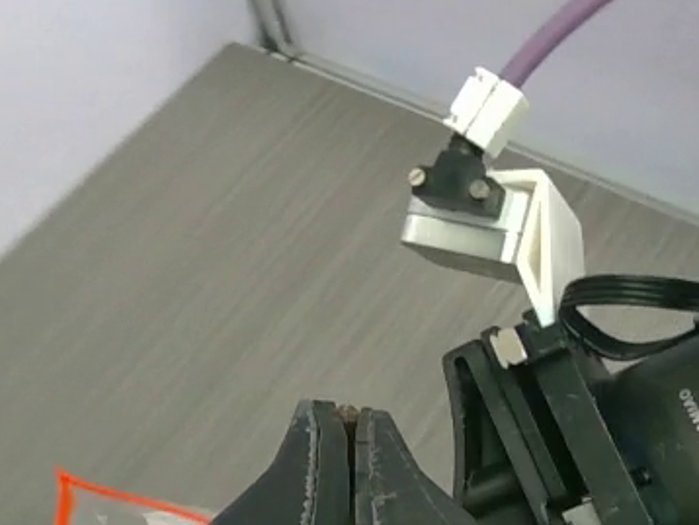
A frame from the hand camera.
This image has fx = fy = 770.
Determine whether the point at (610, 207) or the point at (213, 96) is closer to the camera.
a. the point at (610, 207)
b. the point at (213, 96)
a
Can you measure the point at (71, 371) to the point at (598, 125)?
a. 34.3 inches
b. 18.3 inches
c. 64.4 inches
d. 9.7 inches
b
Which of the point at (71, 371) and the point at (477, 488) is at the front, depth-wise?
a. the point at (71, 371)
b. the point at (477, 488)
b
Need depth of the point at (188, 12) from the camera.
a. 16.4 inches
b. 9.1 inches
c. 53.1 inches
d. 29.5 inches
d
